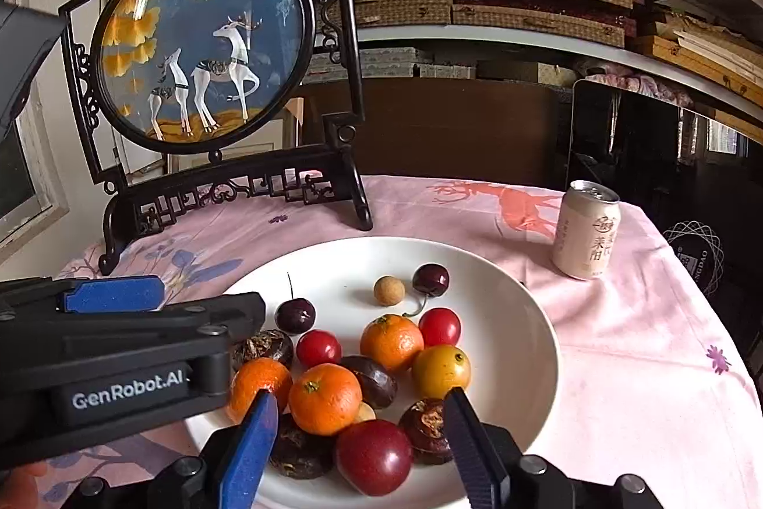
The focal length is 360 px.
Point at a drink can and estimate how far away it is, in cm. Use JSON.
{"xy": [589, 214], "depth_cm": 27.9}
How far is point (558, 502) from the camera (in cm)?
6.1
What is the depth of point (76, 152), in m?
0.92
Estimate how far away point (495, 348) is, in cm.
24.8
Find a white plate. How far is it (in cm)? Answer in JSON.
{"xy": [508, 341], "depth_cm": 24.6}
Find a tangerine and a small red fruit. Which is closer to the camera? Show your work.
Tangerine: at (327, 393), depth ≈ 17.2 cm
Small red fruit: at (317, 346), depth ≈ 22.2 cm
Comparison: 17.2 < 22.2
Closer: tangerine
